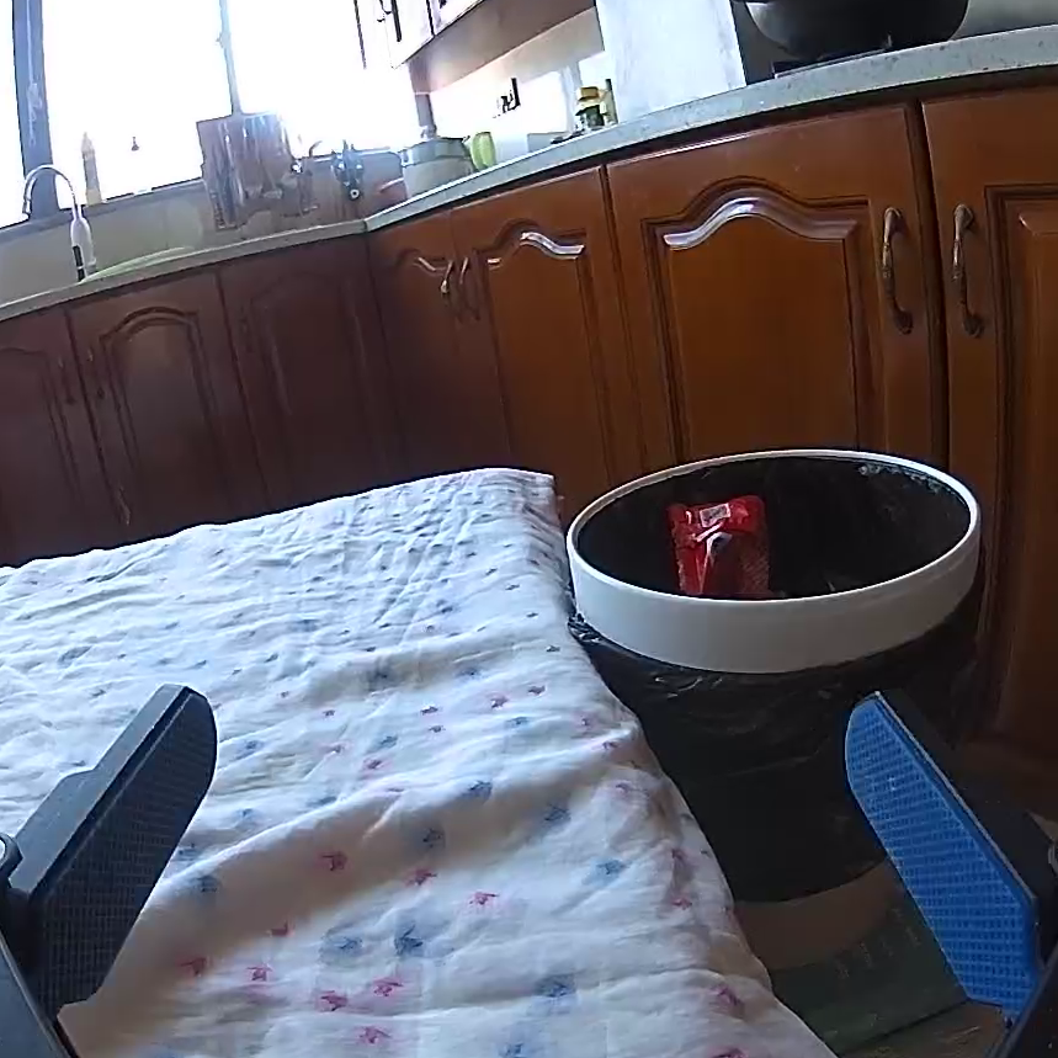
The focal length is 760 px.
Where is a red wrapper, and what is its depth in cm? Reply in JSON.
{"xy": [719, 546], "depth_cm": 37.7}
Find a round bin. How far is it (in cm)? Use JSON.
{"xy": [766, 611], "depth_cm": 26.2}
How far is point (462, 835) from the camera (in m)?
0.21
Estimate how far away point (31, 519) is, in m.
1.38
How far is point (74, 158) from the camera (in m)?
1.76
